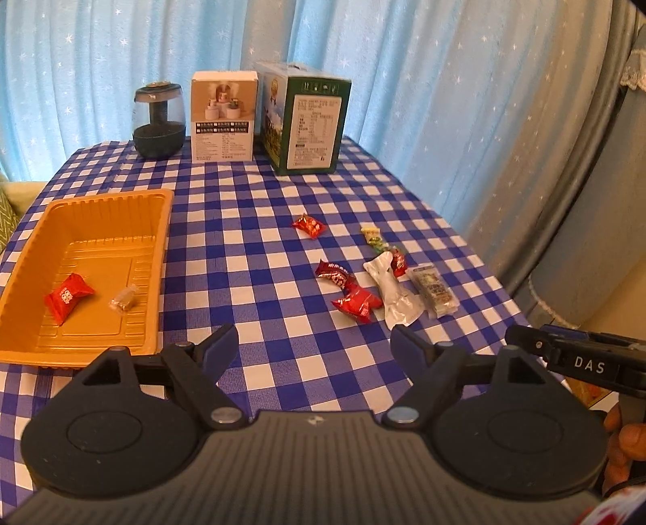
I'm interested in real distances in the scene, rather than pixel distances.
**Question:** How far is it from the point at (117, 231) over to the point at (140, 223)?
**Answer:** 0.042 metres

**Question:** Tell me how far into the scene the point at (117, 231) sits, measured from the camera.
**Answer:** 0.382 metres

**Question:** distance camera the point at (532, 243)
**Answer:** 1.096 metres

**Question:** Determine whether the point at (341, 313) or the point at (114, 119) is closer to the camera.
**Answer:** the point at (341, 313)

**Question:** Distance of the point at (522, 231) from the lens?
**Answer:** 1.069 metres

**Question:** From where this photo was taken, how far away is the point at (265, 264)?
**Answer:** 0.403 metres

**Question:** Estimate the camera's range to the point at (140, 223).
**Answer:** 0.389 metres

